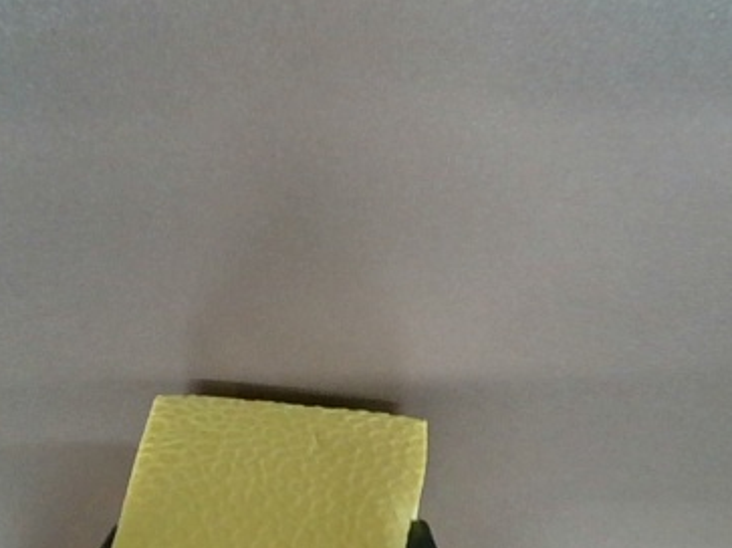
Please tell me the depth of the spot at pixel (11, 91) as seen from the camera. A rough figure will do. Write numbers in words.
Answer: One hundred fifty-seven millimetres
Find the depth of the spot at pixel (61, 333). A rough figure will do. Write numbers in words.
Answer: One hundred seventy-seven millimetres
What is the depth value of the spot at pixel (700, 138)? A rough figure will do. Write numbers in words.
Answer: One hundred sixty millimetres
